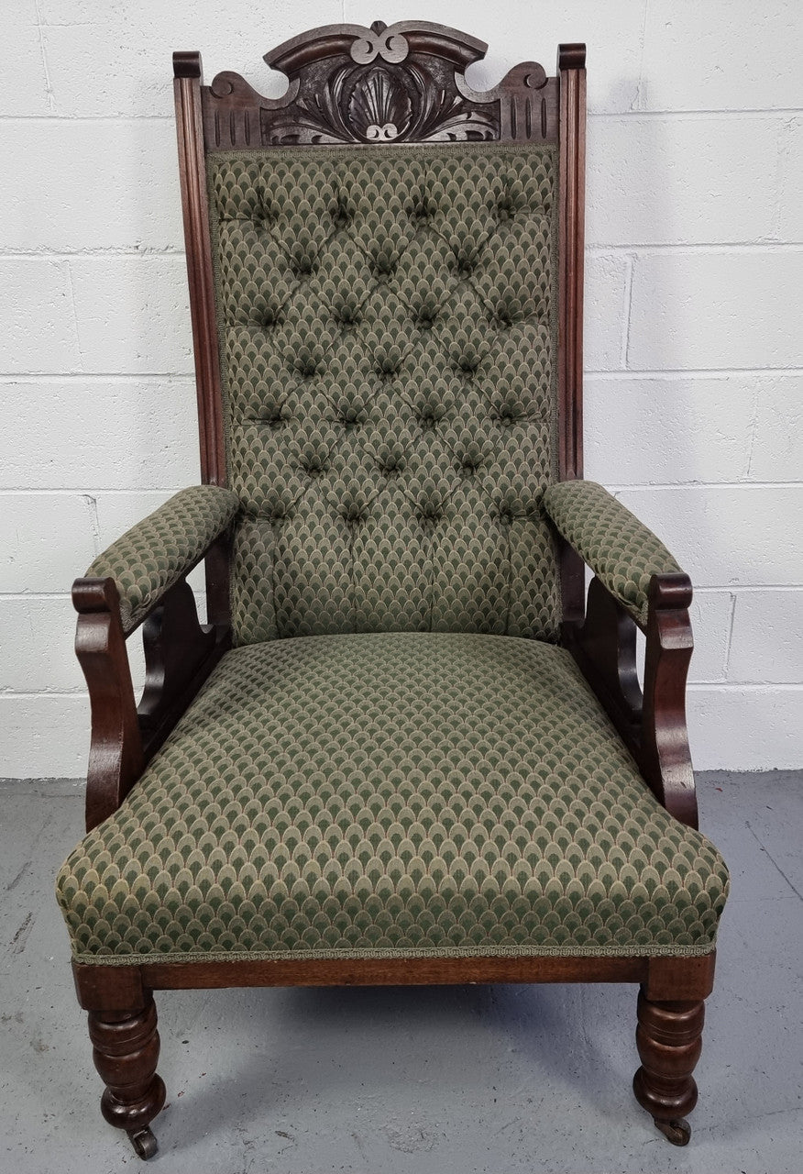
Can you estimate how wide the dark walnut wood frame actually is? 0.66 m
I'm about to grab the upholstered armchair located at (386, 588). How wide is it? 0.68 m
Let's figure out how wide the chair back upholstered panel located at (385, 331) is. 0.45 m
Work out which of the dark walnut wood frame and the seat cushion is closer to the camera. the seat cushion
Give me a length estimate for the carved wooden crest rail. 0.42 m
